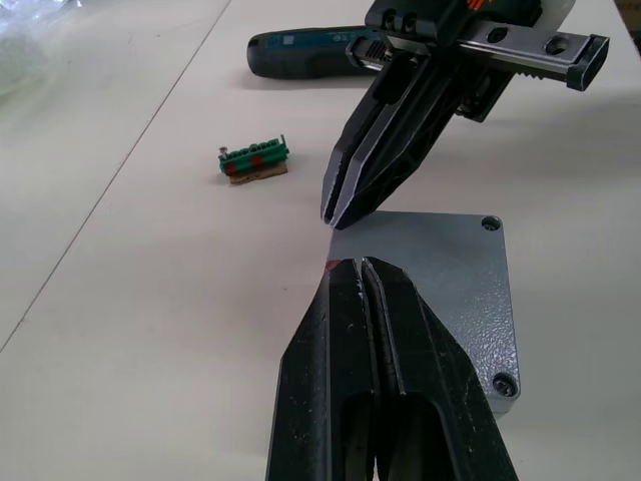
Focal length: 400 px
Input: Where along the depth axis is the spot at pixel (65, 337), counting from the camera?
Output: About 22.4 centimetres.
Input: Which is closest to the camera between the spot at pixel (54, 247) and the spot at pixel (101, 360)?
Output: The spot at pixel (101, 360).
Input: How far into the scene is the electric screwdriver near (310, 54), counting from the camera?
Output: About 31.6 centimetres.
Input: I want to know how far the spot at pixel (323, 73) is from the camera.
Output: About 33.0 centimetres.
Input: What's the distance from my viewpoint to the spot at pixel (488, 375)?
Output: About 12.3 centimetres.
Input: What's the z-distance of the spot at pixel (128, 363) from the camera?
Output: About 21.0 centimetres.
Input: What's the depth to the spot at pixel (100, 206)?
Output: About 28.3 centimetres.
